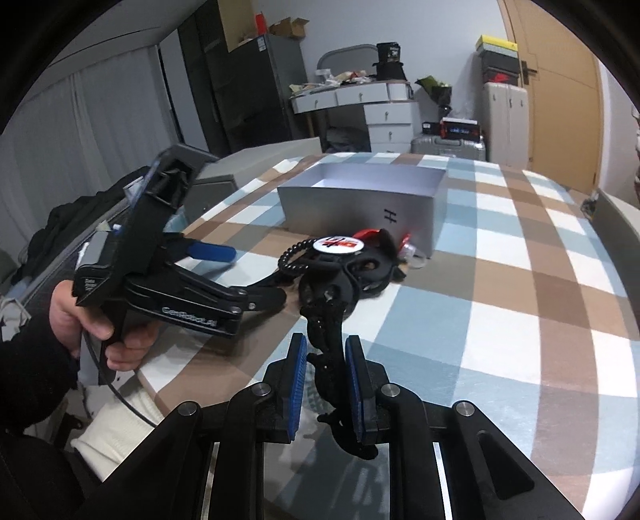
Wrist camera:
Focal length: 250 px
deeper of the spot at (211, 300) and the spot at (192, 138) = the spot at (192, 138)
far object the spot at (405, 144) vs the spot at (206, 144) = the spot at (206, 144)
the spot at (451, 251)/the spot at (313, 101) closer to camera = the spot at (451, 251)
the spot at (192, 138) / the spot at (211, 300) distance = 11 feet
